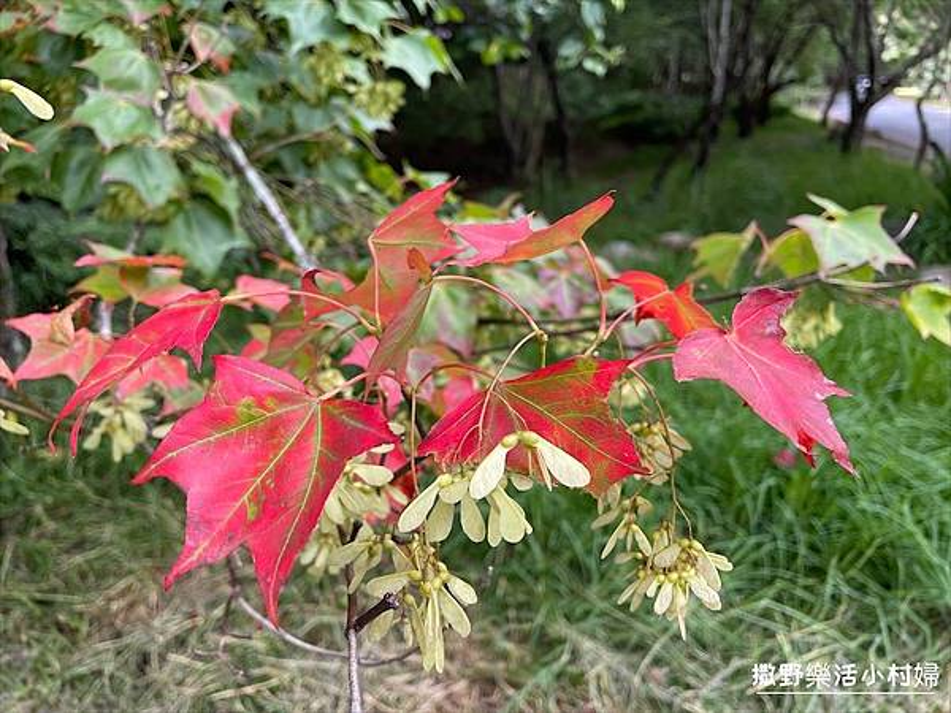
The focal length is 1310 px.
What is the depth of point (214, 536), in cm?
38.9
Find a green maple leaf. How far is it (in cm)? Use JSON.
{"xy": [850, 236], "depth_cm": 64.0}
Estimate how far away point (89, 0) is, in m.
0.702
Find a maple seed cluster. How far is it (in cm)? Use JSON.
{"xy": [660, 560], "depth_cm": 43.0}
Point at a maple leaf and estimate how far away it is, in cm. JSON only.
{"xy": [260, 468], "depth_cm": 39.7}
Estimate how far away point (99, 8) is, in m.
0.702
